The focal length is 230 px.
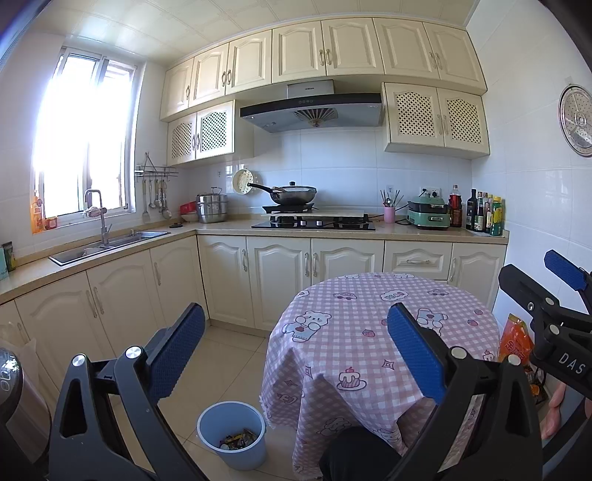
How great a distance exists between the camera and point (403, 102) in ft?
3.914

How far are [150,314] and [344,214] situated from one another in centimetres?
132.6

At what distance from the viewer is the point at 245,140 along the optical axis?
1735 mm

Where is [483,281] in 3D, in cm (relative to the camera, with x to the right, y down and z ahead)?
(113.7, 24.4, 102.5)

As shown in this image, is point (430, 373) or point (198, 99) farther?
point (198, 99)

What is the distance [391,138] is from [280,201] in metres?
0.858

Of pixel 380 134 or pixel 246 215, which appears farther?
pixel 246 215

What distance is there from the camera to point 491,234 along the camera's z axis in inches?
40.24

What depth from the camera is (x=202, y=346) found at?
4.661ft

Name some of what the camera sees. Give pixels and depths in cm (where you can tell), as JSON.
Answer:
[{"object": "pink checked cloth", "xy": [370, 333], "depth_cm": 46.1}, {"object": "round pale-blue plastic bin", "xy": [232, 434]}]

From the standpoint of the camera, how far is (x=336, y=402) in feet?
1.241

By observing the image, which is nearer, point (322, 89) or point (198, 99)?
point (322, 89)

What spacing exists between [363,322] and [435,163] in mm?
1576

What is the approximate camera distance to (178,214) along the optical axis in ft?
6.612

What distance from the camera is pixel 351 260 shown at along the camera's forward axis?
125.2 centimetres

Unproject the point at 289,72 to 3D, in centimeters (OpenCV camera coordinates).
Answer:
(-4.1, -114.4, 124.5)

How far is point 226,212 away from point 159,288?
0.950 meters

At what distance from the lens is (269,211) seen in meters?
1.506
